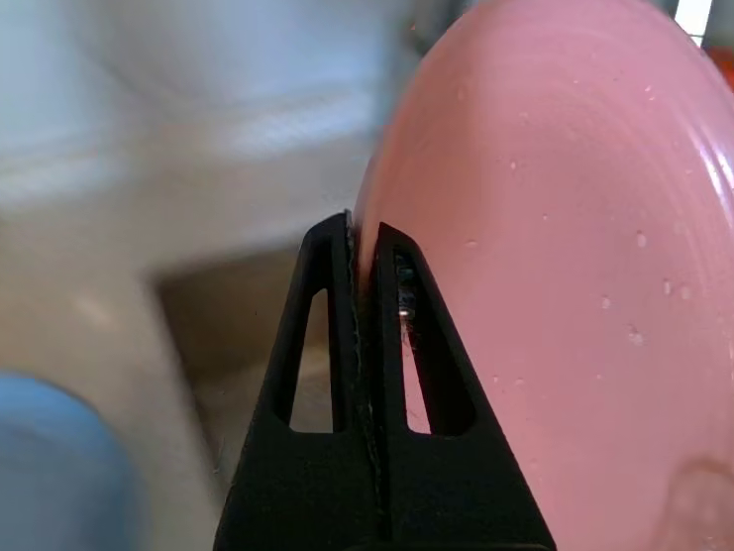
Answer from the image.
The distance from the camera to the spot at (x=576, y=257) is 21 cm.
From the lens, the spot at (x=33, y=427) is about 39 cm away.
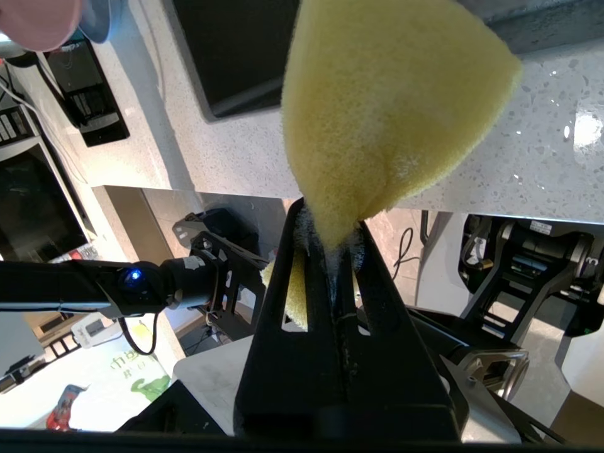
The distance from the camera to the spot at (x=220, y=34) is 52 cm.
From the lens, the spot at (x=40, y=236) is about 128 cm away.
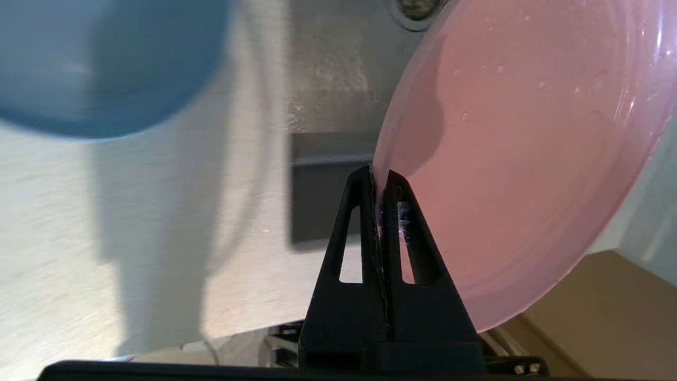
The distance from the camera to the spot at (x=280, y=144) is 34 cm.
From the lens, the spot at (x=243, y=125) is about 32 cm away.
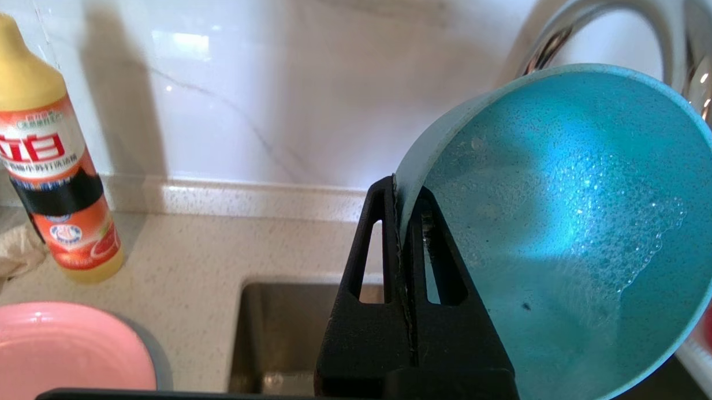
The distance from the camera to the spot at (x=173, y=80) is 38 cm.
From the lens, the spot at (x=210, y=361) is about 32 cm away.
